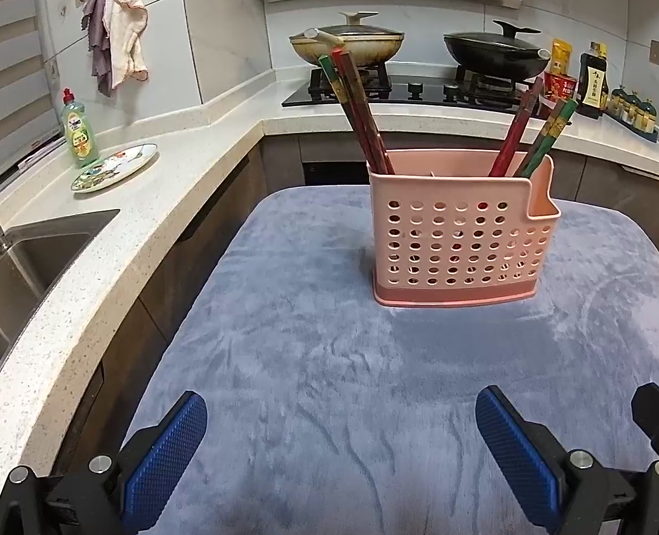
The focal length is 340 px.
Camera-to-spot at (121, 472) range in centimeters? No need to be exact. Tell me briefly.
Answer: The depth is 6 centimeters.
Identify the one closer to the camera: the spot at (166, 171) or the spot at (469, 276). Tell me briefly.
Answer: The spot at (469, 276), I think.
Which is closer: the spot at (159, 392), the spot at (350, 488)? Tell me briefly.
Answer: The spot at (350, 488), it seems.
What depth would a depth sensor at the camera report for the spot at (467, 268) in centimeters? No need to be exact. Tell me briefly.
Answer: 31 centimeters, roughly.
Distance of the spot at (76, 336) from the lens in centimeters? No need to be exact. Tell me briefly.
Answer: Roughly 25 centimeters.
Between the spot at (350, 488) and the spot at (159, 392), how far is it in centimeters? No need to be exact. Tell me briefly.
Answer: My estimate is 20 centimeters.
